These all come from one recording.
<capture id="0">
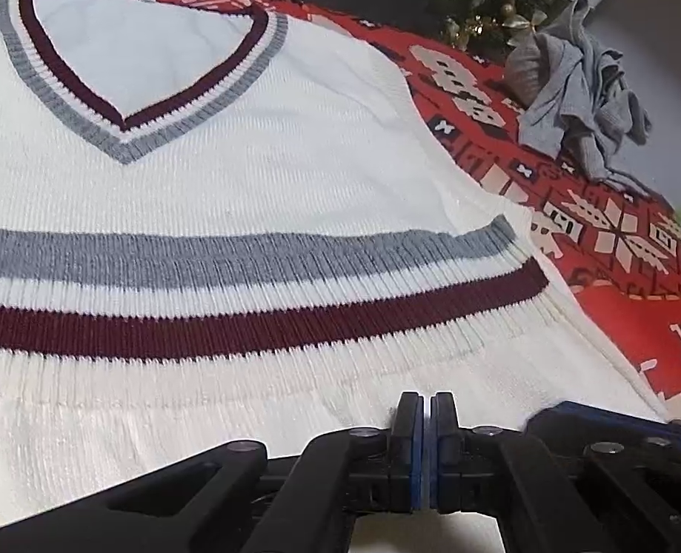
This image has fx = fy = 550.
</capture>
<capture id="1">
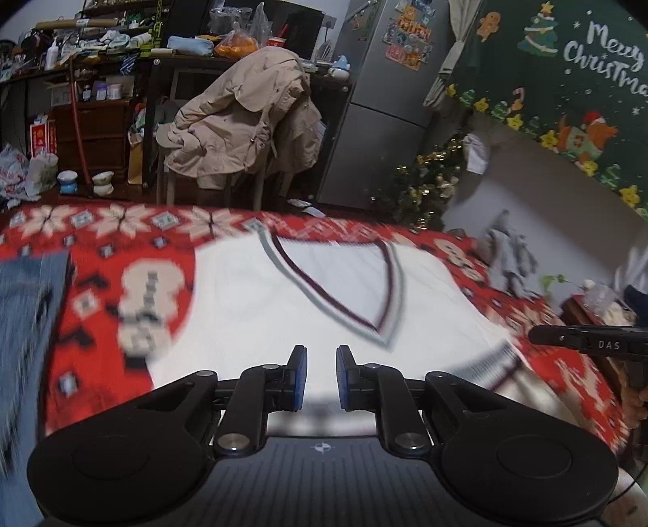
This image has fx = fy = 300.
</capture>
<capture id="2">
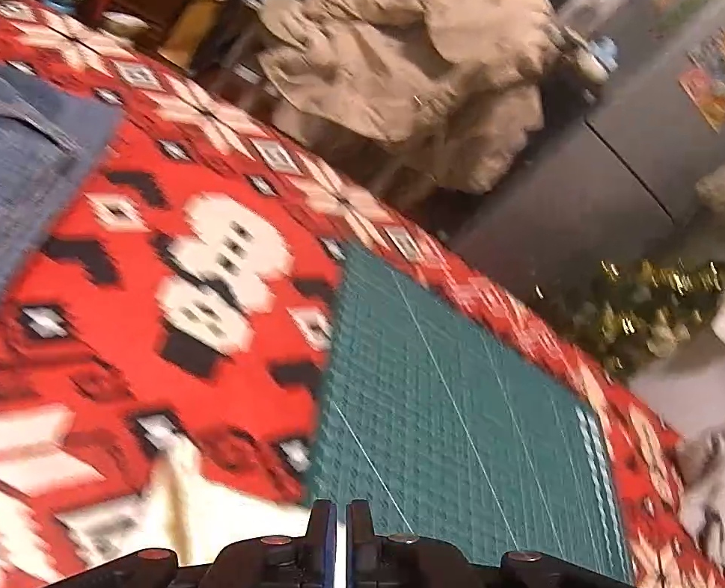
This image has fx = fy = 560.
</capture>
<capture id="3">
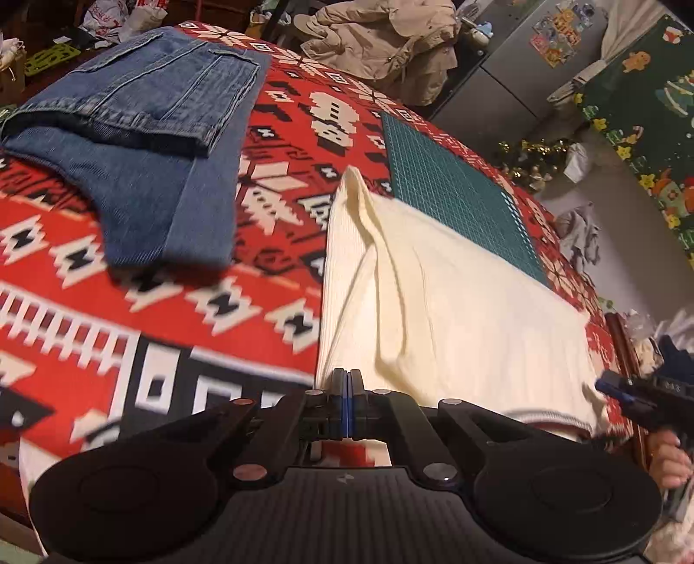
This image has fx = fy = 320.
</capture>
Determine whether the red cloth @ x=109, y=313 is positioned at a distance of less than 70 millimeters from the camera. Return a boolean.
False

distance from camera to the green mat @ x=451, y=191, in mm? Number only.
390

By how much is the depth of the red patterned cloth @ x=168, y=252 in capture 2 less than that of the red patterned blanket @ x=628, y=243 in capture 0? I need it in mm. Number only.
73

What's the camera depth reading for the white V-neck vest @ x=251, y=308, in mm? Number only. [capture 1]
280

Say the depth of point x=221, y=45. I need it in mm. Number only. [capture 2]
1458

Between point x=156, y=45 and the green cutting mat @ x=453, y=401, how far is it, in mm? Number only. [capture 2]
1609

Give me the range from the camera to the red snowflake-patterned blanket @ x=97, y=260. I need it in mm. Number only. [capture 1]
272

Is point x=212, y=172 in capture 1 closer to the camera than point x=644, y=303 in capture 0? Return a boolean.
False

